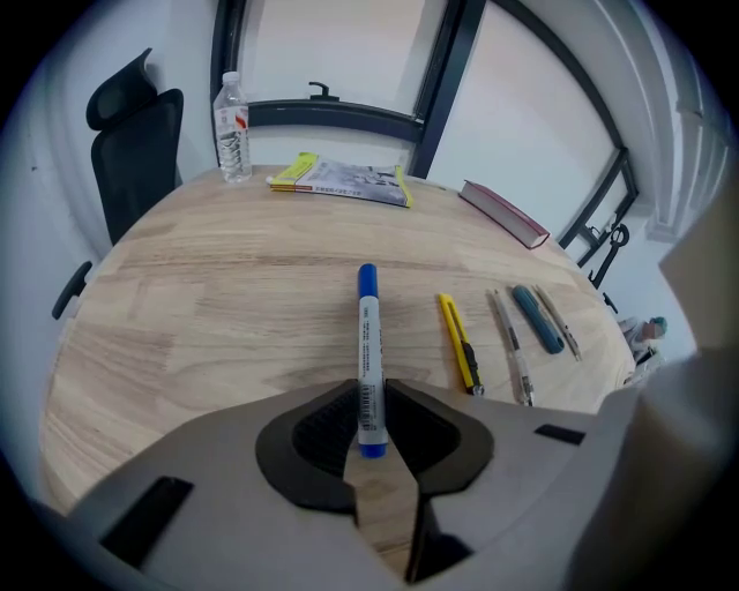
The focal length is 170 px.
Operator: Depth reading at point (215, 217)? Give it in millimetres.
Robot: 197
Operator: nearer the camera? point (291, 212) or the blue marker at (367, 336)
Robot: blue marker at (367, 336)
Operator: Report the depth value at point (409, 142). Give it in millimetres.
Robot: 652
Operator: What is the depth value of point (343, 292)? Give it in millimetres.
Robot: 156
